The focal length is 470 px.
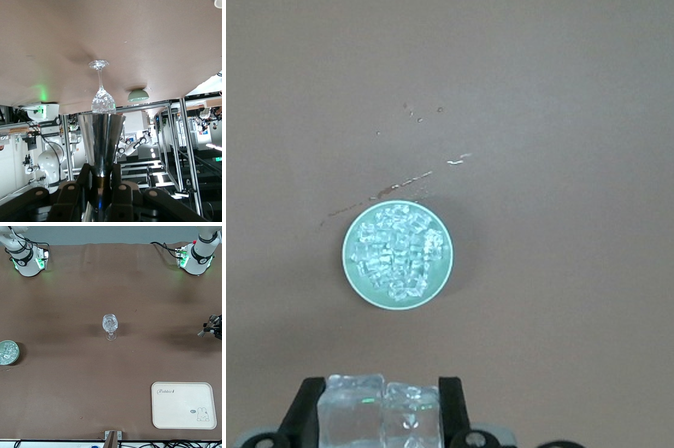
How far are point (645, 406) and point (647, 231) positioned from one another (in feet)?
0.799

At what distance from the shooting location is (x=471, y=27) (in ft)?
1.978

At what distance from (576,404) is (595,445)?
66 mm

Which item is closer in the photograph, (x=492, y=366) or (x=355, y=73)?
(x=355, y=73)

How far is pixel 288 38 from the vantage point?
584mm

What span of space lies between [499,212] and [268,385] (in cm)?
39.3

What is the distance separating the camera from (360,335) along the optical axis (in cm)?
62.0

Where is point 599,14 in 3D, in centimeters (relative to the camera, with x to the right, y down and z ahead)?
(19.0, -26.8, 61.6)

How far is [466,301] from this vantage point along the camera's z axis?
0.629 m

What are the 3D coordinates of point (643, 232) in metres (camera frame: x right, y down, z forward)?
(0.257, 0.012, 0.643)

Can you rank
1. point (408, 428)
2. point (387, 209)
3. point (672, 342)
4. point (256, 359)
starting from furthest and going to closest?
point (672, 342) → point (256, 359) → point (387, 209) → point (408, 428)

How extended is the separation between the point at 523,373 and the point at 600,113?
36.2 cm

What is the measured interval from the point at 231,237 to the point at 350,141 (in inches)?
8.03

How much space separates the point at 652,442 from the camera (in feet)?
2.189

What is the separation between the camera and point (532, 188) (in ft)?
2.052

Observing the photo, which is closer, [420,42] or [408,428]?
[408,428]

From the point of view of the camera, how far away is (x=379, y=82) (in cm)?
59.8

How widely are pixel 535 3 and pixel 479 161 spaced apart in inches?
8.36

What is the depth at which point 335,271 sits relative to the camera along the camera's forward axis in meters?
0.611

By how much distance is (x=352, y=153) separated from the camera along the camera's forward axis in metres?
0.602

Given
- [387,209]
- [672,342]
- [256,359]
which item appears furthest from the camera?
[672,342]

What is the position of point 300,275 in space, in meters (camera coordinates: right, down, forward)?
(-0.200, 0.068, 0.608)

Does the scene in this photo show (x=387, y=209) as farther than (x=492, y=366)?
No
